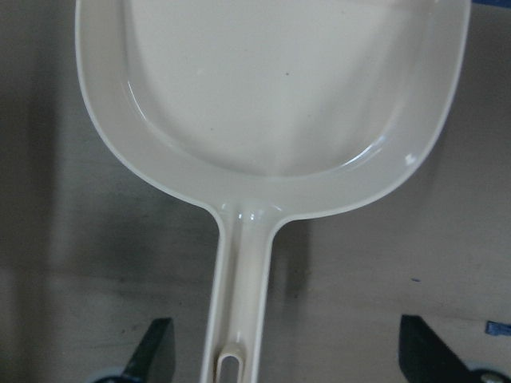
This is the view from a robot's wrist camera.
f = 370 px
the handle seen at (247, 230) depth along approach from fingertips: 6cm
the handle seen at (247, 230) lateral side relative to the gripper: Left
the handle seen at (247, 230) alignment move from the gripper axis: Left by 2cm and up by 3cm
